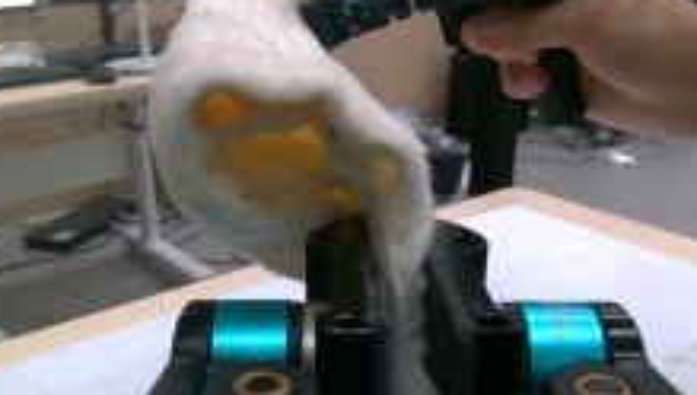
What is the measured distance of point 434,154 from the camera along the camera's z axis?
275.1 centimetres

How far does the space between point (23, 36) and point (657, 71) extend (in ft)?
8.279

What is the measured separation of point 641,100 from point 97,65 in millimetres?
1629

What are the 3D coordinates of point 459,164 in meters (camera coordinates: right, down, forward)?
(0.433, -0.127, 2.742)

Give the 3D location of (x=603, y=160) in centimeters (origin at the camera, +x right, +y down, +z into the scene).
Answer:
(119.4, -16.7, 331.3)

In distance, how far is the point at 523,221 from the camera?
2.451 ft

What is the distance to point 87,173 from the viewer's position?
2.049 m

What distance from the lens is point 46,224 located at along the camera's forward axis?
2434 millimetres

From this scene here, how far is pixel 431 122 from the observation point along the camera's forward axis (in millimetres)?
3763

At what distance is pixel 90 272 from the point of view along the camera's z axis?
2.172 meters

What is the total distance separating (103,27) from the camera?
6.917 feet

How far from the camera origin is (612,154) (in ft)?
11.098

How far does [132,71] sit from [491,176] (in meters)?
0.924

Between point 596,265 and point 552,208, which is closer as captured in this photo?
point 596,265

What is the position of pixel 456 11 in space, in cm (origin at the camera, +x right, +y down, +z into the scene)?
(5.2, -9.0, 34.4)

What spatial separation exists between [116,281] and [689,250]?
1.789 m

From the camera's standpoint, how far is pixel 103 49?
6.488 feet

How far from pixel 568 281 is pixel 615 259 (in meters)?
0.073

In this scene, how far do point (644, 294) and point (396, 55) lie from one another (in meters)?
3.045
